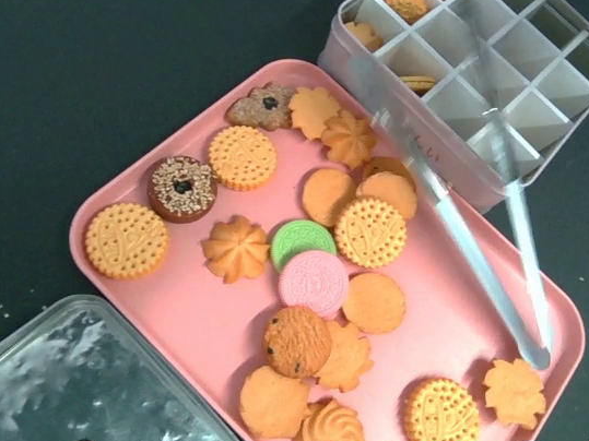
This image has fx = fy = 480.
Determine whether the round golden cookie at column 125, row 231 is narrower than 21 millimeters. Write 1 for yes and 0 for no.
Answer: 0
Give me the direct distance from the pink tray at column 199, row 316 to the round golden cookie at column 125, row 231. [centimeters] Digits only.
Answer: 6.9
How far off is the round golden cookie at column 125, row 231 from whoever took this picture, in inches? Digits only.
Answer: 11.4
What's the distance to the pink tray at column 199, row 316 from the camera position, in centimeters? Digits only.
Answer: 29.2
